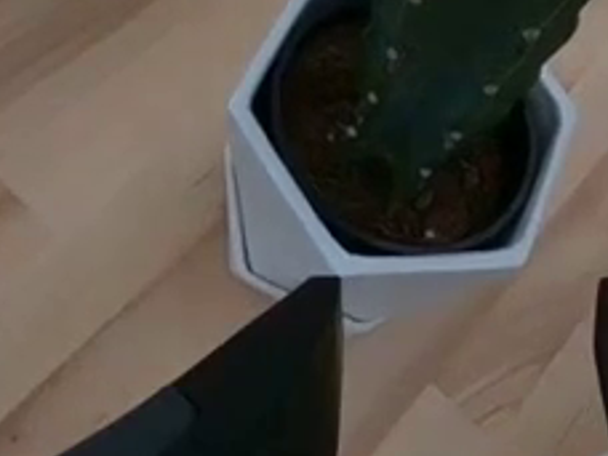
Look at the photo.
Q1. In this picture, how far from the camera is the point at (310, 44)? Round it. Write numbers in words.
A1. thirty-five centimetres

Q2. Please report the distance between the lens and the point at (105, 25). Round it. Write numbers in words.
A2. forty-seven centimetres

Q3. Depth ordering question: the point at (12, 118) in front of the point at (396, 257) relative to the camera? Write 1 for yes and 0 for no.
A3. 0

Q4. What's the depth to the point at (580, 36)? Round it. Write numbers in words.
A4. fifty-four centimetres

Q5. I need to know if the point at (28, 68) is closer than 23 centimetres to the camera. Write 1 for yes and 0 for no.
A5. 0

Q6. More than 110 centimetres between the camera and the point at (585, 404)? Write 1 for yes and 0 for no.
A6. 0

